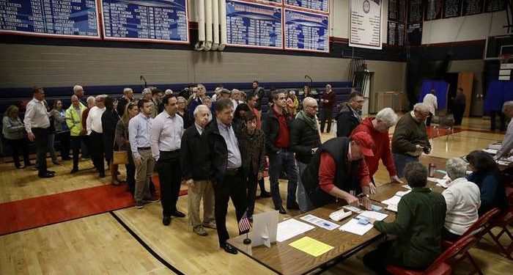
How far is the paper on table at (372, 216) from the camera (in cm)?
245.9
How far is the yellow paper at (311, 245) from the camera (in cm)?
202.1
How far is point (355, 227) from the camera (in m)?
2.258
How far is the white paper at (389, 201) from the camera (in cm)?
274.0
